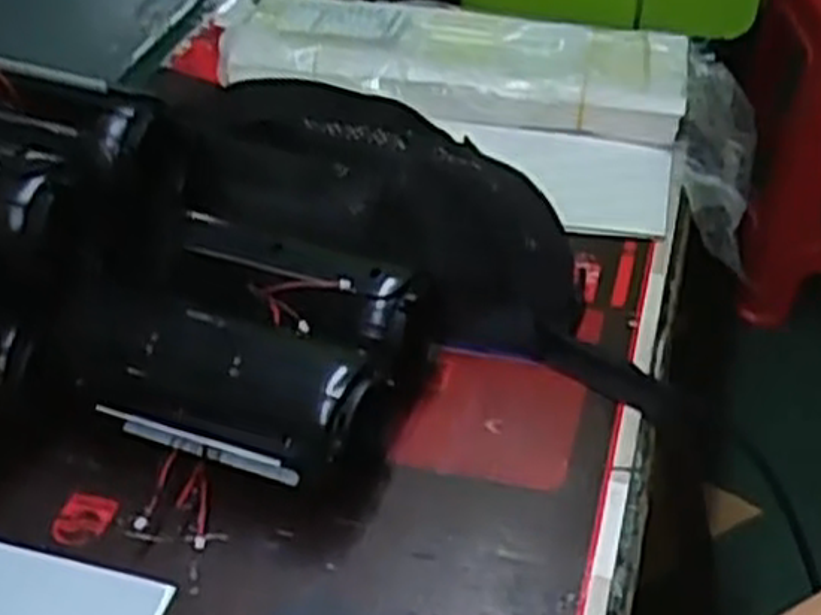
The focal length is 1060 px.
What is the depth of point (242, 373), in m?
0.445
